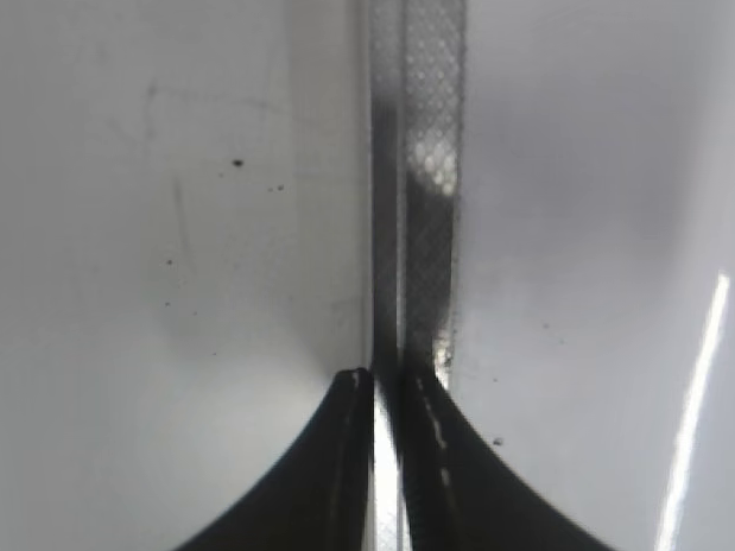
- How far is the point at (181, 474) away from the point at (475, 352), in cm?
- 7.3 cm
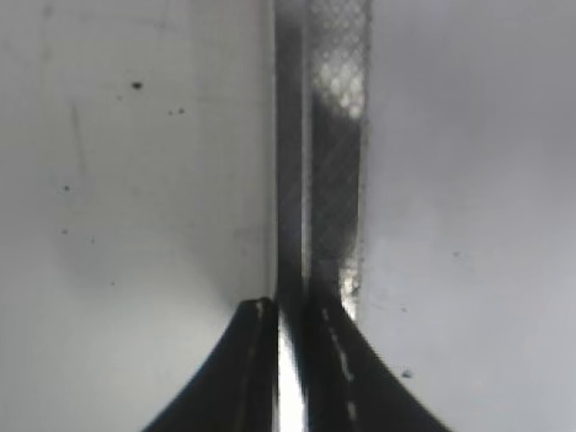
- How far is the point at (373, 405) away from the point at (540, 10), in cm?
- 7.7 cm
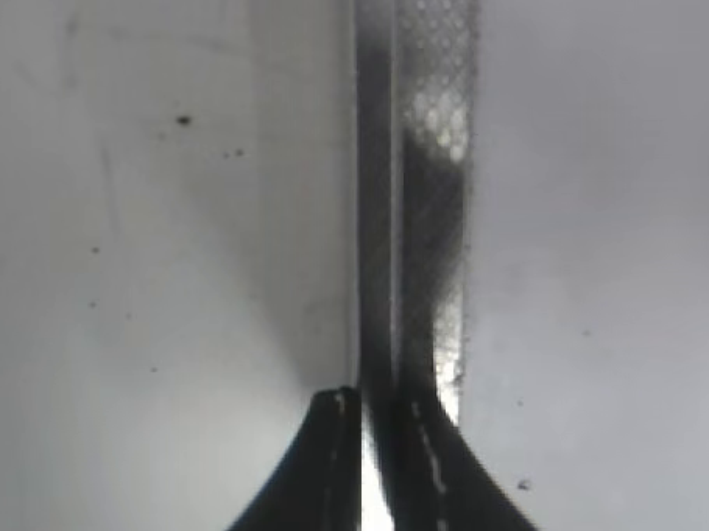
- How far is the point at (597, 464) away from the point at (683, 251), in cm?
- 4.1 cm
